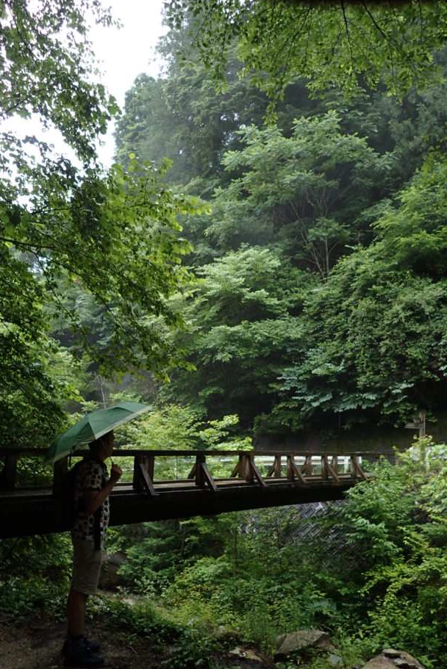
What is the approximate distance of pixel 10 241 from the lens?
498 cm

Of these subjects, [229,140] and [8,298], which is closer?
[8,298]

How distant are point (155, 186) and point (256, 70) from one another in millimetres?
1888

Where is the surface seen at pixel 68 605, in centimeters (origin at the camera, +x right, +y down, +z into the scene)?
(-110, 194, 326)

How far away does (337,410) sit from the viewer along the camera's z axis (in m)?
18.1

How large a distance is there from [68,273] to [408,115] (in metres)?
22.8

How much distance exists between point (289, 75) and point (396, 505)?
26.8ft

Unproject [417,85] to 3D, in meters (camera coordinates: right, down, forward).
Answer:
(2.08, -2.67, 5.04)

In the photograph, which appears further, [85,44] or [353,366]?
[353,366]

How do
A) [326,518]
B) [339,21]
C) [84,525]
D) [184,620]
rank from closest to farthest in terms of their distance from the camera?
[84,525], [339,21], [184,620], [326,518]

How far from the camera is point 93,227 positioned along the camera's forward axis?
500 centimetres

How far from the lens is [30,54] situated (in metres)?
5.22

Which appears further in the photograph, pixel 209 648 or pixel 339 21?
pixel 339 21

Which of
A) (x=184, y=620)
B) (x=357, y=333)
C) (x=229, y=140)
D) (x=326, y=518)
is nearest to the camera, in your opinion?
(x=184, y=620)

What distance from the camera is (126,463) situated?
13.8 metres

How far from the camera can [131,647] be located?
3642 mm

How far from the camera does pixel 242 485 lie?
24.4 ft

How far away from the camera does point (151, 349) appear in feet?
18.3

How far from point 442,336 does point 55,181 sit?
46.7 ft

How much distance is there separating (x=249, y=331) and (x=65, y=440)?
16630 millimetres

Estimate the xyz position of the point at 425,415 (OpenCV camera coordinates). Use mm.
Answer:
(6853, 2753, 15677)

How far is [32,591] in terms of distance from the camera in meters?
4.84

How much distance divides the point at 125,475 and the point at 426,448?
765 cm
